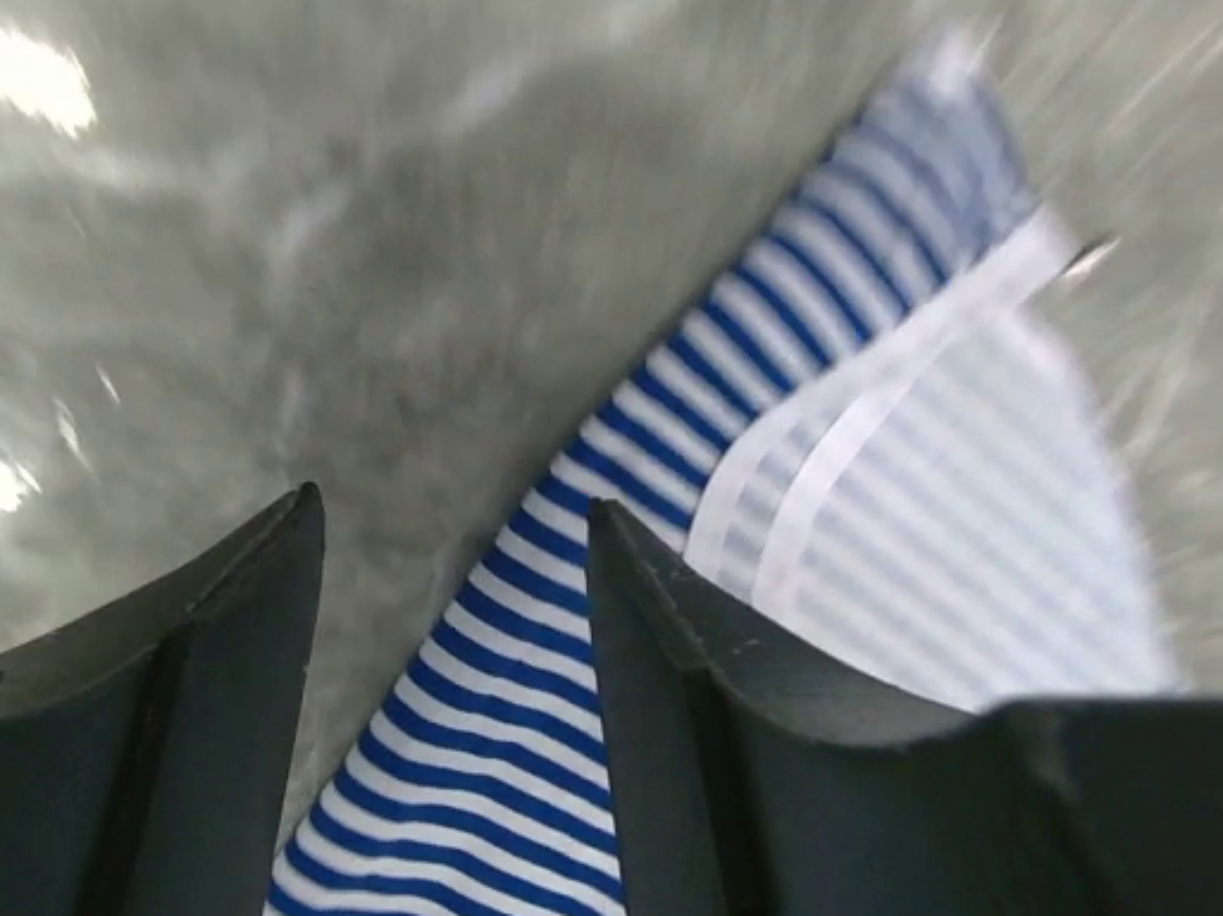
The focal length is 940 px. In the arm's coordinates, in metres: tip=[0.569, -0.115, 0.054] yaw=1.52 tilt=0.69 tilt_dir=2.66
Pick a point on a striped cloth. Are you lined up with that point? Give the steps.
Striped cloth: at (458, 840)
Going straight down, the gripper lands at: (396, 443)
Offset right in the image ≈ 0.013 m
Offset up in the image ≈ -0.097 m
Image right, in the arm's axes = (cos(yaw), sin(yaw)) = (cos(1.52), sin(1.52)) = (0.051, 0.999)
Image up, in the arm's axes = (-sin(yaw), cos(yaw)) = (-0.999, 0.051)
Move = offset right · image right + offset up · image up = 0.013 · (0.051, 0.999) + (-0.097) · (-0.999, 0.051) = (0.098, 0.008) m
Goal = tip + move = (0.569, -0.115) + (0.098, 0.008) = (0.667, -0.107) m
Length of the move = √(0.098² + 0.008²) = 0.098 m
Lined up (within 0.02 m)? 0.098 ≥ 0.02, so no
